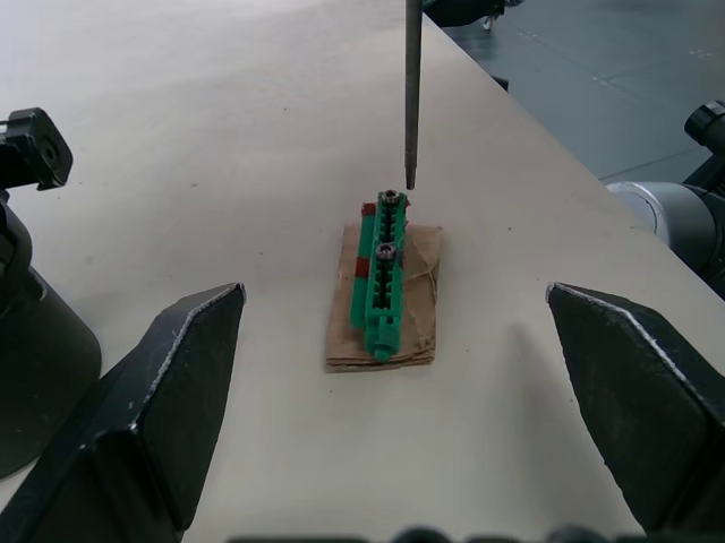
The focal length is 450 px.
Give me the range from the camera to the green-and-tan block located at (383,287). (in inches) 4.5 inches
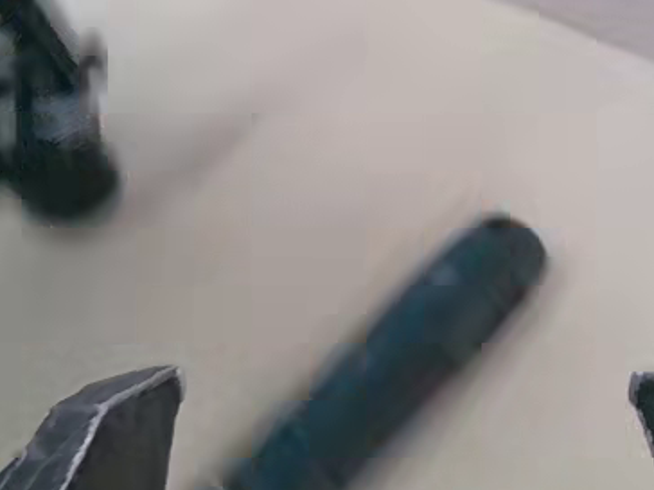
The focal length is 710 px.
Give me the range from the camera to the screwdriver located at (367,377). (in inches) 9.1 inches
